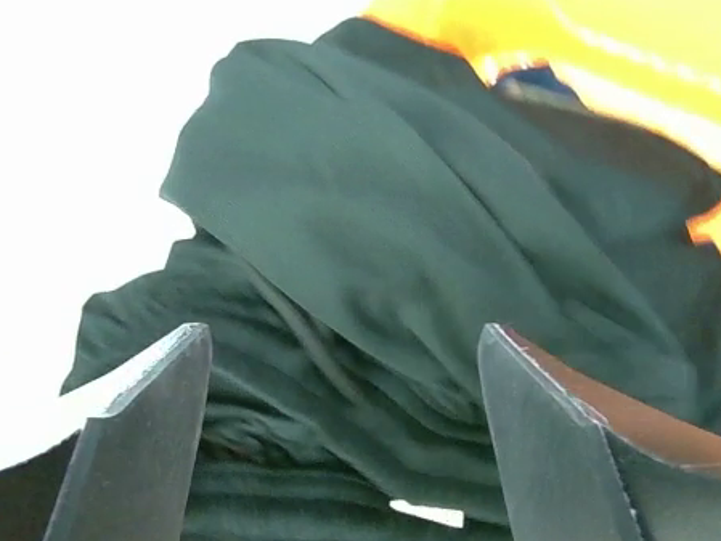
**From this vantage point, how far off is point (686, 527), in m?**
0.062 meters

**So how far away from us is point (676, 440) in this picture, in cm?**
8.2 centimeters

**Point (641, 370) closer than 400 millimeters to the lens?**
yes

